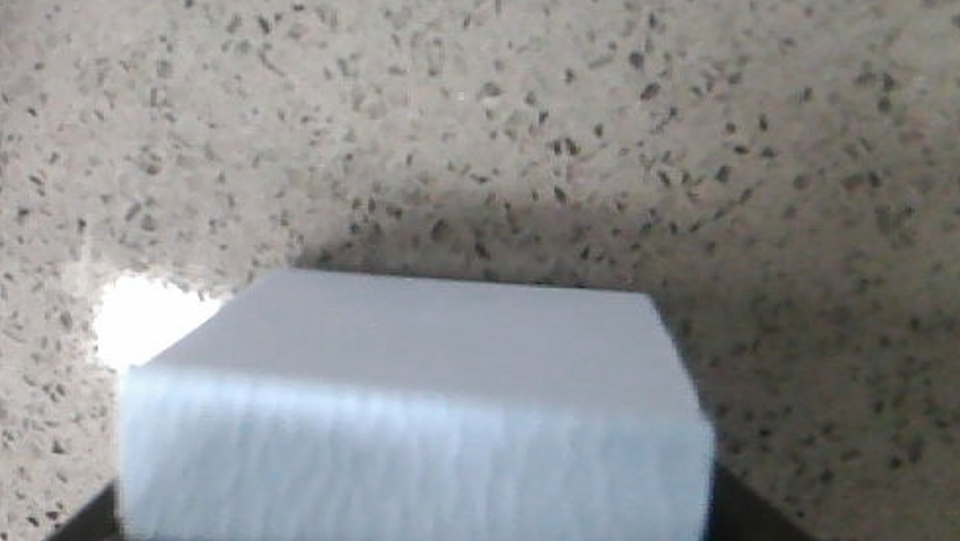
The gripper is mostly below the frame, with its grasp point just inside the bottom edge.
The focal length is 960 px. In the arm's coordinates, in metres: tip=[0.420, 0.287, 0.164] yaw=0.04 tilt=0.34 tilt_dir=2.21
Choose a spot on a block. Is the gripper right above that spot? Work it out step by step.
Block: pixel (408, 491)
Where the gripper would land: (436, 534)
Gap right in the picture ≈ 0.001 m
Gap up in the picture ≈ 0.012 m
Picture right, in the arm's axes = (cos(yaw), sin(yaw)) = (cos(0.04), sin(0.04)) = (0.999, 0.040)
Picture up, in the arm's axes = (-sin(yaw), cos(yaw)) = (-0.040, 0.999)
Move = gap right × picture right + gap up × picture up = 0.001 × (0.999, 0.040) + 0.012 × (-0.040, 0.999) = (0.001, 0.012) m
New position = tip + move = (0.420, 0.287) + (0.001, 0.012) = (0.421, 0.299) m
Distance to move = √(0.001² + 0.012²) = 0.012 m
Lined up (within 0.02 m)? 0.012 < 0.02, so yes
